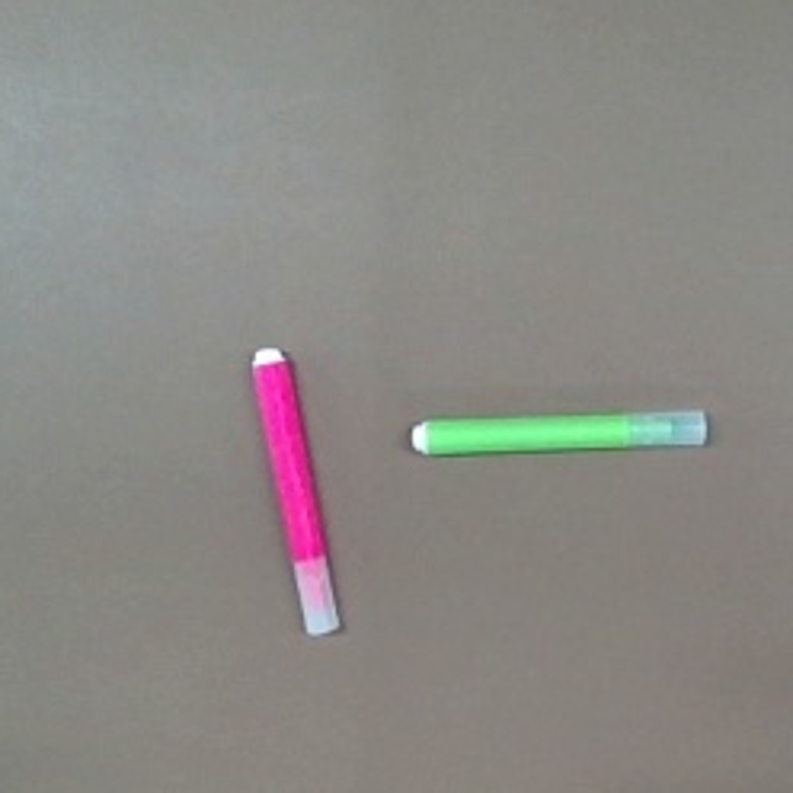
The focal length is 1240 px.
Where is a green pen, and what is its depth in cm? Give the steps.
Location: (647, 430)
Opposite edges: (410, 439), (704, 428)
Size in the image = √((704 − 410)² + (439 − 428)²) = 294 px
Actual size ≈ 13.4 cm
Depth = focal length × actual size ÷ size in the image = 1240 × 13.4 ÷ 294 = 56.5 cm
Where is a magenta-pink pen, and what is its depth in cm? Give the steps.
Location: (270, 366)
Opposite edges: (267, 348), (324, 630)
Size in the image = √((324 − 267)² + (630 − 348)²) = 288 px
Actual size ≈ 13.3 cm
Depth = focal length × actual size ÷ size in the image = 1240 × 13.3 ÷ 288 = 57.3 cm
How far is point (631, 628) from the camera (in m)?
0.59
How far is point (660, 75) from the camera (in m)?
0.54
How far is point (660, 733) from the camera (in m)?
0.60
